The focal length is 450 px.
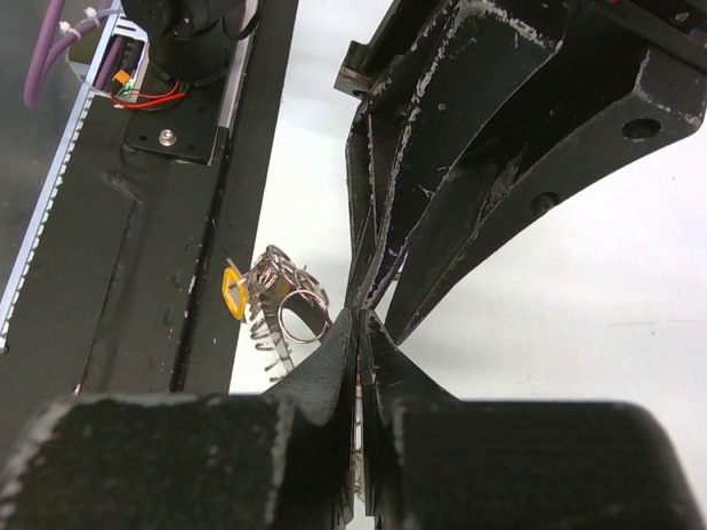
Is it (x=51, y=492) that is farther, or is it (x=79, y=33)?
(x=79, y=33)

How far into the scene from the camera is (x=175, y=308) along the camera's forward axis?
353mm

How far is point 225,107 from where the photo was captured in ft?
1.37

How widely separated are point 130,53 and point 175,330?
10.51 inches

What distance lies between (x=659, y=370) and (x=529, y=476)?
503mm

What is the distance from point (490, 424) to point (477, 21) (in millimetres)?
89

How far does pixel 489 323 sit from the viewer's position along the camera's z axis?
408mm

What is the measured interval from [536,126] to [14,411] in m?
0.37

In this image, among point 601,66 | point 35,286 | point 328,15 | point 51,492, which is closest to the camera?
point 51,492

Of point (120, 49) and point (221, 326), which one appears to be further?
point (120, 49)

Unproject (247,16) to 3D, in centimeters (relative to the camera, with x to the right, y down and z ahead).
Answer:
(-10.3, -24.2, 43.5)

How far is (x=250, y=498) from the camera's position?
1.18 inches

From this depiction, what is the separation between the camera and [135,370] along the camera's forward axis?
333 mm

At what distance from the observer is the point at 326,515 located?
6.2 centimetres

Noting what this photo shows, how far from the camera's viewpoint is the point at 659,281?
18.30 inches

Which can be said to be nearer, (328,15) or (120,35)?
(120,35)

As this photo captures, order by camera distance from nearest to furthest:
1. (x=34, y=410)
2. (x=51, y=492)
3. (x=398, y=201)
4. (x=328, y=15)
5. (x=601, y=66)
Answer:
(x=51, y=492), (x=601, y=66), (x=398, y=201), (x=34, y=410), (x=328, y=15)

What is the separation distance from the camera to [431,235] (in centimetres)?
15.3

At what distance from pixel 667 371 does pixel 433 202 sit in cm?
42.7

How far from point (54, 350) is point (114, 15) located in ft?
1.04

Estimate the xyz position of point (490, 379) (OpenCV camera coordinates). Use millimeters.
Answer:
(121, 102, 391)

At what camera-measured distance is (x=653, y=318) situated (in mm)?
448

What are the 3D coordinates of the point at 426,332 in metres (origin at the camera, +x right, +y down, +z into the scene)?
(0.064, 0.060, 0.393)
